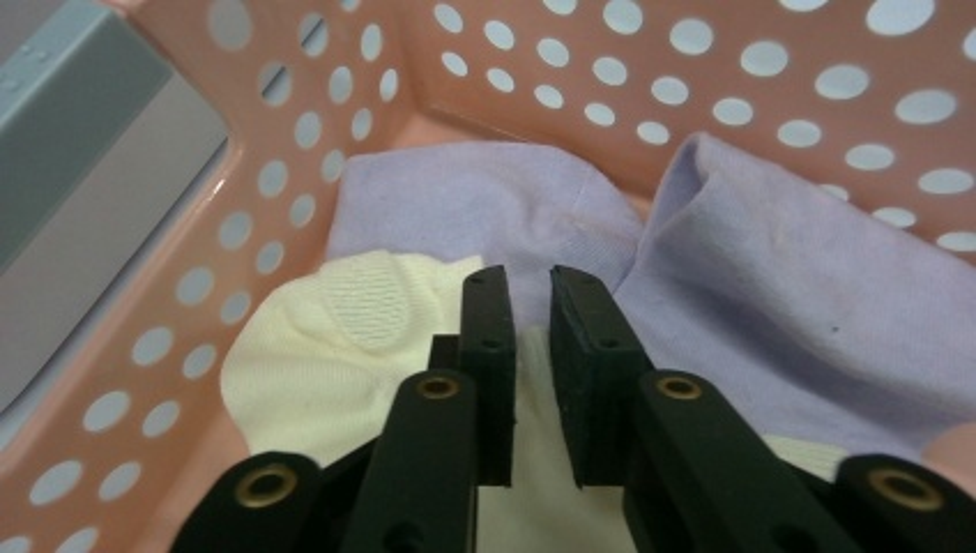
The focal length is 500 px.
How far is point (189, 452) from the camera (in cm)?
12.7
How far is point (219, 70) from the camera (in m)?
0.095
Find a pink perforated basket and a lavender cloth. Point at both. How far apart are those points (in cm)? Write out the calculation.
Pink perforated basket: at (827, 84), depth ≈ 9.8 cm
Lavender cloth: at (514, 203), depth ≈ 12.6 cm
Gap in the image plane ≈ 6.3 cm
Depth gap = 12.6 - 9.8 = 2.8 cm
Distance = √(gap in the image plane² + depth gap²) = √(6.3² + 2.8²) = 6.9 cm
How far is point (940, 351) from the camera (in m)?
0.100
